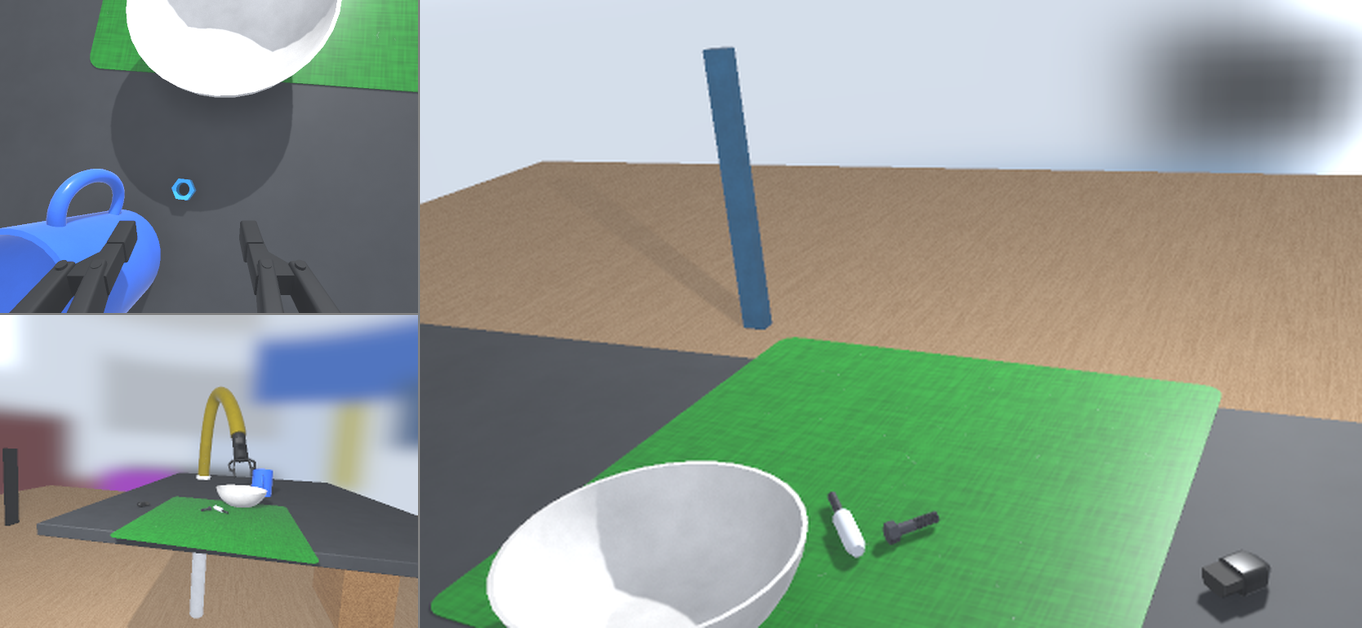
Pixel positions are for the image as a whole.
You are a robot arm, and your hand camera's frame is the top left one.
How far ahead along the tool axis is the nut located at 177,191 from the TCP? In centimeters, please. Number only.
8.0

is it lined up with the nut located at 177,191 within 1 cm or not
No.

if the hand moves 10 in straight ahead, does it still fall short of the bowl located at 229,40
No.

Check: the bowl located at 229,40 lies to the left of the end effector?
No.

